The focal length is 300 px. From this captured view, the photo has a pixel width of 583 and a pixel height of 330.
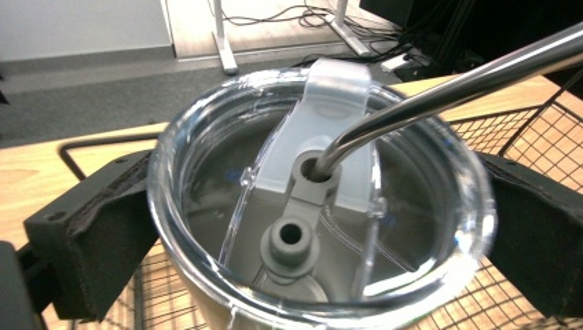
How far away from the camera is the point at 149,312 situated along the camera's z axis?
22.0cm

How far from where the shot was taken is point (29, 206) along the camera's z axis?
0.897ft

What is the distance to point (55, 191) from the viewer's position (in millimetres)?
286

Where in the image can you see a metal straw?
(440, 87)

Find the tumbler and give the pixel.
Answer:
[323,227]

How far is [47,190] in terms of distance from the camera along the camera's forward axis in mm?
286

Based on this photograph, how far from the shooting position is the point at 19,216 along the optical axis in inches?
10.49
